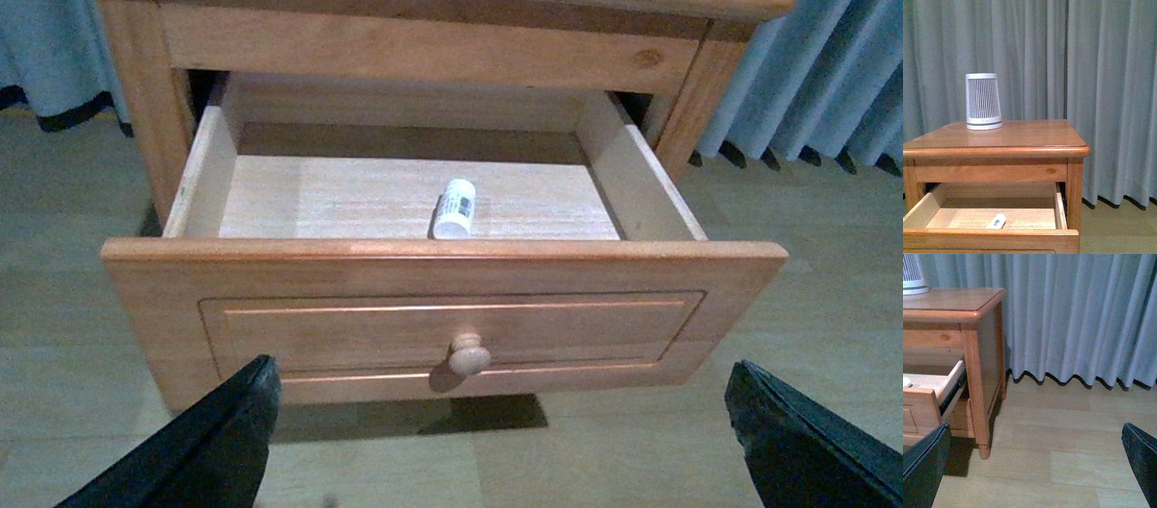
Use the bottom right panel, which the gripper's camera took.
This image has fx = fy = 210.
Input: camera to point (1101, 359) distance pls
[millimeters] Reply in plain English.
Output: Point (1101, 359) lies at roughly 1068 mm from the camera.
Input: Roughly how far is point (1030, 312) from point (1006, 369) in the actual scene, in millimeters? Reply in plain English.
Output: Between point (1030, 312) and point (1006, 369), the distance is 322 mm.
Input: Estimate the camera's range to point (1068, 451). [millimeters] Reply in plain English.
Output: The estimated depth of point (1068, 451) from the camera is 760 mm.
